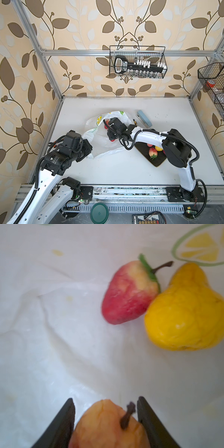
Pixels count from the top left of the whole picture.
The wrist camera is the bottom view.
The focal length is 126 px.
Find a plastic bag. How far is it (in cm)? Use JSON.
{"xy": [0, 321], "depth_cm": 20.7}
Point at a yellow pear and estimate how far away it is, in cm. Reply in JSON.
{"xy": [189, 309], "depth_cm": 10.1}
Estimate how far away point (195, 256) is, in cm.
15.8
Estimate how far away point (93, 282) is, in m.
0.18
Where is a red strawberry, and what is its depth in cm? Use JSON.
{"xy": [130, 292], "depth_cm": 12.1}
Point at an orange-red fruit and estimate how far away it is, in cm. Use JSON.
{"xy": [108, 425], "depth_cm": 6.8}
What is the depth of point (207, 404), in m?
0.13
